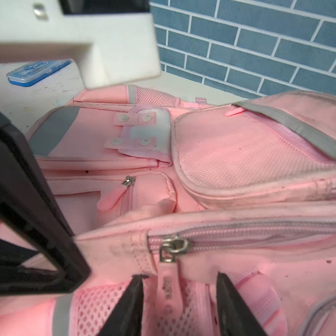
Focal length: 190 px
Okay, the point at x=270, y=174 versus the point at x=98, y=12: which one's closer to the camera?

The point at x=98, y=12.

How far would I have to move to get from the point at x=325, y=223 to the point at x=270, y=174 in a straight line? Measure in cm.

Approximately 4.3 cm.

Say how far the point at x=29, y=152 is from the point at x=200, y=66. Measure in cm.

Approximately 55.1 cm.

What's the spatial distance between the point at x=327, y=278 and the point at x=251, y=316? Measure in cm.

Approximately 9.0 cm.

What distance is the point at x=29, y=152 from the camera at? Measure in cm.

Approximately 8.6 cm.

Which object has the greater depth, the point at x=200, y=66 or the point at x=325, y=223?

The point at x=200, y=66.

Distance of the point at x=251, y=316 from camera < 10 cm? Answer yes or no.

Yes.

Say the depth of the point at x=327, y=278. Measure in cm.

Approximately 11.4 cm.

